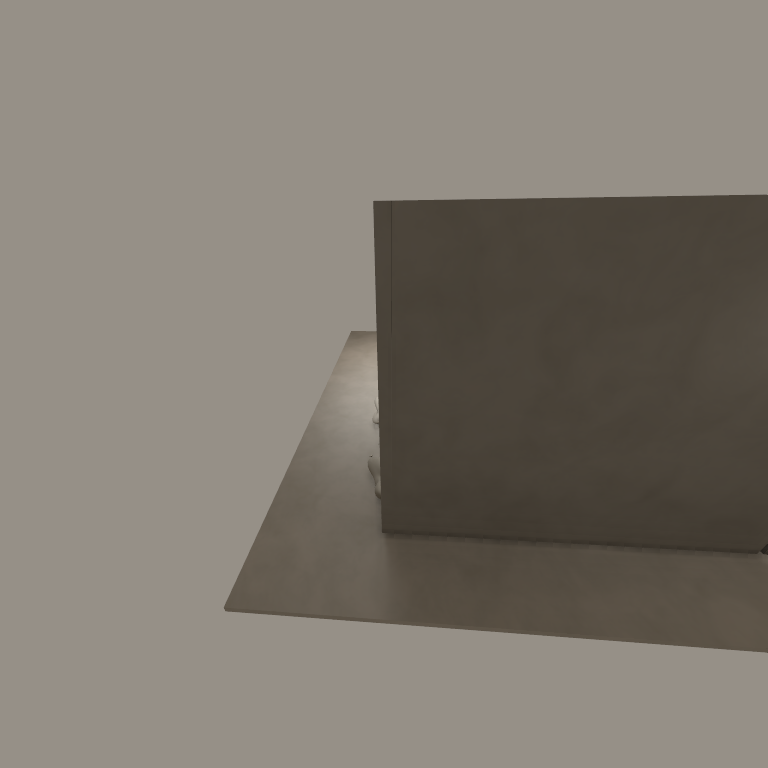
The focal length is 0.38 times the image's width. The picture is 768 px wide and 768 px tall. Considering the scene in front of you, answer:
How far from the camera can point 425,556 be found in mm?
2320

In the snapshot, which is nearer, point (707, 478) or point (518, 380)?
point (518, 380)

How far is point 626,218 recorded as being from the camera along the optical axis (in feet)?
4.304

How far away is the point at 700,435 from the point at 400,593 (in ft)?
6.875

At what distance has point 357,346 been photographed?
580.6 cm

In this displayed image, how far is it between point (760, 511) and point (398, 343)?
2.719m

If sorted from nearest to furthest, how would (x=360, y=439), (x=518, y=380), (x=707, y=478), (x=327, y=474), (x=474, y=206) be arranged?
(x=474, y=206)
(x=518, y=380)
(x=707, y=478)
(x=327, y=474)
(x=360, y=439)

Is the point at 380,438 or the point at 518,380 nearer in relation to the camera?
the point at 518,380

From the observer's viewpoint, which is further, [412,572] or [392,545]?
[392,545]

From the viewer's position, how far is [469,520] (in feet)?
7.685

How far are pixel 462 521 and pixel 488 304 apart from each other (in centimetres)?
165.8

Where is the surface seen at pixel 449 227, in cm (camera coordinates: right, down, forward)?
(29.1, -69.5, 137.5)

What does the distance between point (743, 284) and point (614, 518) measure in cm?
163.4

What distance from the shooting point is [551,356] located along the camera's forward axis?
1643 millimetres

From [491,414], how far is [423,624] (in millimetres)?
1404

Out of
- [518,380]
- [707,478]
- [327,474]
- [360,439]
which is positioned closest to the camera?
[518,380]

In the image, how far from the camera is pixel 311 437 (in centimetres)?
353.4

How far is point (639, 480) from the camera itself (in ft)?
6.653

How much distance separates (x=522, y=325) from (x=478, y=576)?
69.70 inches

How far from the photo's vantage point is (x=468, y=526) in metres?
2.378

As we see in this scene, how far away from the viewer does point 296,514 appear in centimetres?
265.2

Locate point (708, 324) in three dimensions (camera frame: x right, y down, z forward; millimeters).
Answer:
(1576, -289, 1505)

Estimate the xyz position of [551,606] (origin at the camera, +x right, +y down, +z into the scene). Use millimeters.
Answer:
(1093, 1452, 2022)
